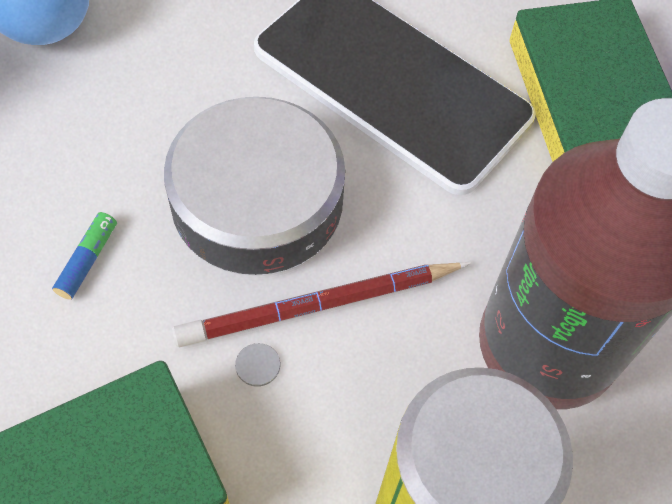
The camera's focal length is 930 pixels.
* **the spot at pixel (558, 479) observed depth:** 10.6 in
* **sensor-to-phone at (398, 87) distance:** 19.4 in
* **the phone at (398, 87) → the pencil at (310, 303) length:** 5.3 in
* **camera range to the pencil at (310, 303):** 16.9 in
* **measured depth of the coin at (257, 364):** 16.6 in
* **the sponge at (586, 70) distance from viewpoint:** 18.9 in
